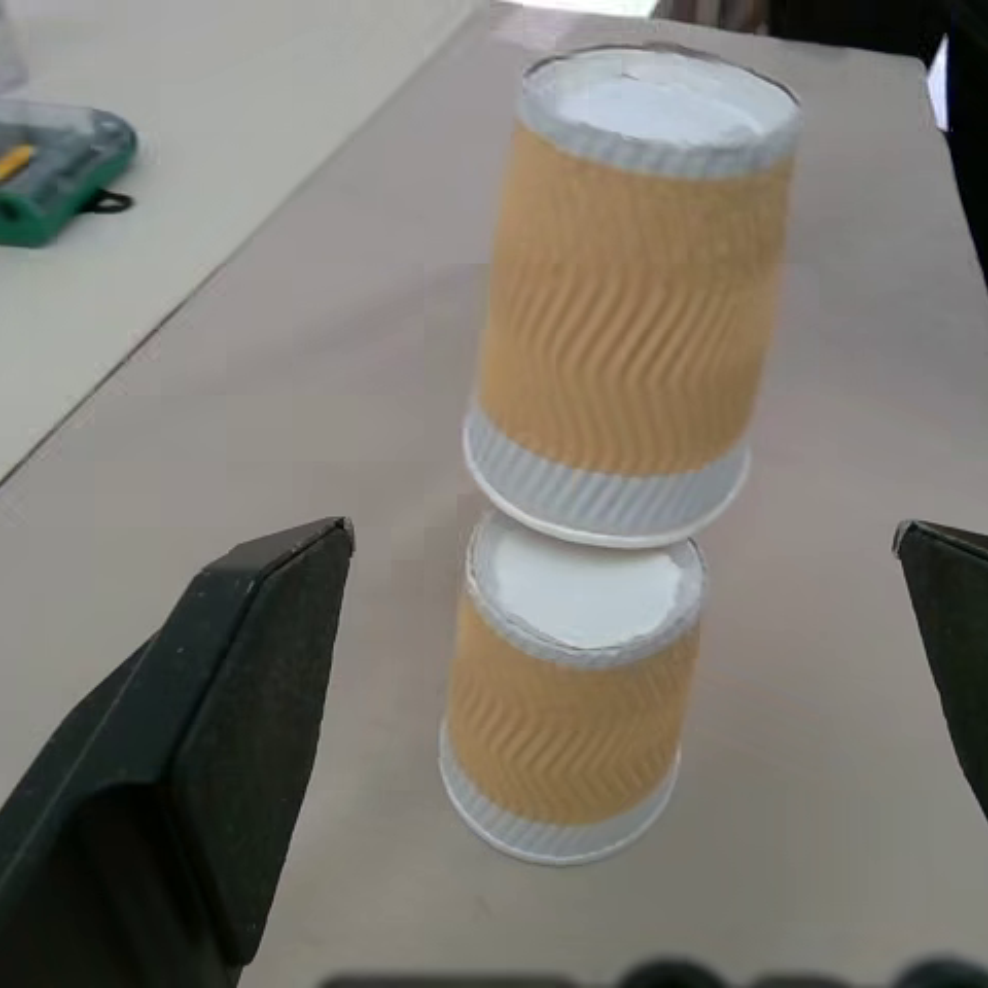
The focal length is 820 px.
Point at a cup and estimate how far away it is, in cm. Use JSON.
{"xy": [645, 200], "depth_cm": 12.7}
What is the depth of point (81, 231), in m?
0.41
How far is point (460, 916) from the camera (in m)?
0.20
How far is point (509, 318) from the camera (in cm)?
15.1
